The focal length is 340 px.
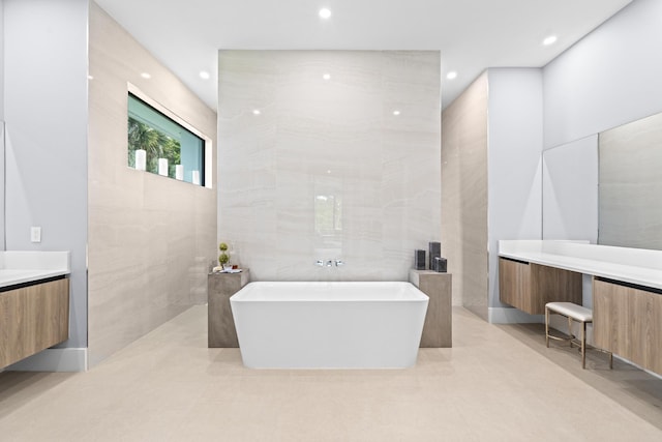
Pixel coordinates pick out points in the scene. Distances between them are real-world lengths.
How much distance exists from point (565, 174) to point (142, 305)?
457 centimetres

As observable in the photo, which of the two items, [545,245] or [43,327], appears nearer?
[43,327]

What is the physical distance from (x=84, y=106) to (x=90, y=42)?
1.70 feet

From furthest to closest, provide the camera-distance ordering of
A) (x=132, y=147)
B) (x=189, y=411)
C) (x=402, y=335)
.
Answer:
(x=132, y=147)
(x=402, y=335)
(x=189, y=411)

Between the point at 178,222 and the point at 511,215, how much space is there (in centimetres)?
399

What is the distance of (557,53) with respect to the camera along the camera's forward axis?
3564 mm

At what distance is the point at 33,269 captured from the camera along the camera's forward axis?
262 centimetres

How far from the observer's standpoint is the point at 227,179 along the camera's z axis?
3.48 m

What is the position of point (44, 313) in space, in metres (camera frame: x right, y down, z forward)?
(-2.08, 0.67, 2.44)

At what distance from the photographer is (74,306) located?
8.74 ft

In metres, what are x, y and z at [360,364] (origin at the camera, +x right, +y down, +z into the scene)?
(0.24, 1.15, 2.67)

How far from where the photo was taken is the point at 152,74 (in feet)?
11.8

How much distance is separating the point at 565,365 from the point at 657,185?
157 centimetres

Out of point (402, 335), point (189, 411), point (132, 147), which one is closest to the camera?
point (189, 411)

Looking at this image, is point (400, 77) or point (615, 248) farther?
point (400, 77)

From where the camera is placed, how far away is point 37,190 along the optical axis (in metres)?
2.66

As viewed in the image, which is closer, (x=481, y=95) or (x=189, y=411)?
(x=189, y=411)

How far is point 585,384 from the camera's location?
8.02ft

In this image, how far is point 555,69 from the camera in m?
3.67

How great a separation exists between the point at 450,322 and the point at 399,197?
132 centimetres

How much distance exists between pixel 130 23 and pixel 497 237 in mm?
4327

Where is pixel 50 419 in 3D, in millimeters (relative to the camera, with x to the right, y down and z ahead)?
(-1685, 1192, 2012)

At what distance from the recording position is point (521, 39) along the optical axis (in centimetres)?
329
